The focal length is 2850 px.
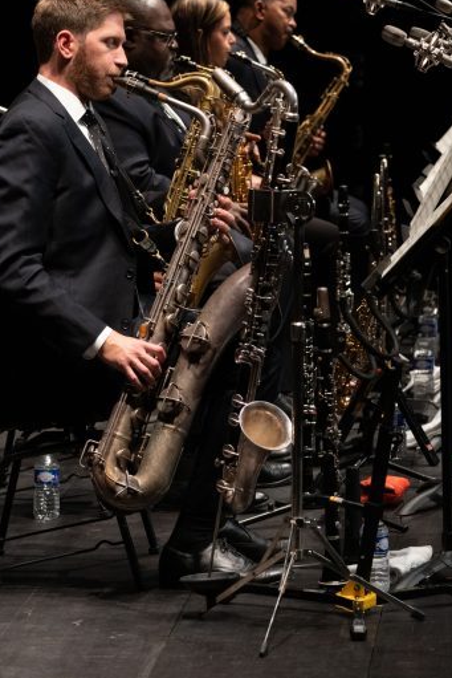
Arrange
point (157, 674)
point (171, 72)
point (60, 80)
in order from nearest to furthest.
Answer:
point (157, 674) → point (60, 80) → point (171, 72)

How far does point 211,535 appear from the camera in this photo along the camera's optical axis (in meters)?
7.57

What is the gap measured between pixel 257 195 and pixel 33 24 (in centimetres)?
120

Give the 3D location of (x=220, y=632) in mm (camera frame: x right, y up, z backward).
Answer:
(-13, -701, -6817)

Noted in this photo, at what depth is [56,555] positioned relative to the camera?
805 centimetres

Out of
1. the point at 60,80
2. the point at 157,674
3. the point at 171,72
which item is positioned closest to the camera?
the point at 157,674

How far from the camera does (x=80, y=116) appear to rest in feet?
25.0

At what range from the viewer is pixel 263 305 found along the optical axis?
7.25 meters

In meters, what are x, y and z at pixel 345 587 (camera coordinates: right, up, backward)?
(0.30, -0.62, -7.10)

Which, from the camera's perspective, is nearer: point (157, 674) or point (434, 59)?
point (157, 674)

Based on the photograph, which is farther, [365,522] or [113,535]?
[113,535]

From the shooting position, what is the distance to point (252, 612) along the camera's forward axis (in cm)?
708

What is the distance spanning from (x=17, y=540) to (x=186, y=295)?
116 cm

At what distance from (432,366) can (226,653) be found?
563 cm

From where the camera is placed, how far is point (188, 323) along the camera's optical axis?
8.08 metres

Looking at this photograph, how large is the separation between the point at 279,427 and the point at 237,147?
1.02 meters

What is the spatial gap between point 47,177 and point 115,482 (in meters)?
0.80

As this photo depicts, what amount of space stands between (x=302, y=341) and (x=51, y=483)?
227 cm

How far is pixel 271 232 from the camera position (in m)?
7.12

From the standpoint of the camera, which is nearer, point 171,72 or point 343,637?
point 343,637

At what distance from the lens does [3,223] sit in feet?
23.6

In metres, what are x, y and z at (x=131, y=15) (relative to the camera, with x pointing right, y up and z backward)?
(-0.32, 1.12, -9.81)

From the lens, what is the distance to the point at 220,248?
8233mm
